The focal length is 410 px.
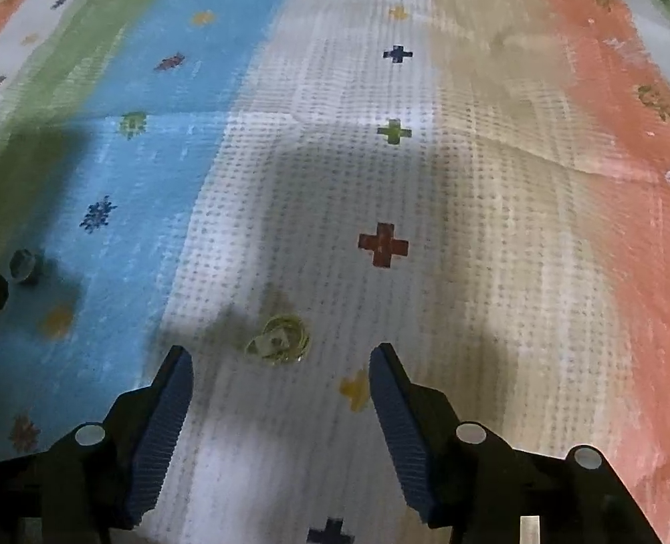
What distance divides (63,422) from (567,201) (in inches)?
9.80

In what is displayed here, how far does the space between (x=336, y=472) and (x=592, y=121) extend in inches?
8.70

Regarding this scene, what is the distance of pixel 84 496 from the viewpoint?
0.054 meters

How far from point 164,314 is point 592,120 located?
9.63 inches

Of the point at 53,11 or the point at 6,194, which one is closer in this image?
the point at 6,194

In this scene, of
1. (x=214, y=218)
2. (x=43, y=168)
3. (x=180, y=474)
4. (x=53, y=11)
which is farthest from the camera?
(x=53, y=11)

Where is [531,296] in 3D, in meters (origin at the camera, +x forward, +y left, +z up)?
(0.156, -0.081, -0.010)

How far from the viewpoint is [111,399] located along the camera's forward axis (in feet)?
0.482

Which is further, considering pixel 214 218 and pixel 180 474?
pixel 214 218

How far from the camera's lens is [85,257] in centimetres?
17.2

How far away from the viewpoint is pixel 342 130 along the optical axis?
7.42 inches

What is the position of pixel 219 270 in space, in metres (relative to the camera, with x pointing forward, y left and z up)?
(0.166, 0.048, 0.000)

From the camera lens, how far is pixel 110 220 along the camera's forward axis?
0.179m

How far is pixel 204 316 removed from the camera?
15.9 centimetres

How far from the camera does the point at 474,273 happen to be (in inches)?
6.34

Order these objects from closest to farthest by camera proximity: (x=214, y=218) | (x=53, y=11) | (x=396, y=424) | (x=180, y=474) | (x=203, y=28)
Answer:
(x=396, y=424) → (x=180, y=474) → (x=214, y=218) → (x=203, y=28) → (x=53, y=11)

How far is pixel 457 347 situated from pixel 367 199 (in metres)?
0.072

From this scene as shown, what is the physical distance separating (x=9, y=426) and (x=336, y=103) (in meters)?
0.228

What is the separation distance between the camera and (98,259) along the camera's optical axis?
0.171 m

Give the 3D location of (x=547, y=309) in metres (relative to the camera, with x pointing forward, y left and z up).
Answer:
(0.154, -0.089, -0.016)

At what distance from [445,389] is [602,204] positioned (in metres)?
0.121

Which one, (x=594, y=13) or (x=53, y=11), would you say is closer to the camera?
(x=594, y=13)

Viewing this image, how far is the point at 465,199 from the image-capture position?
17.2cm
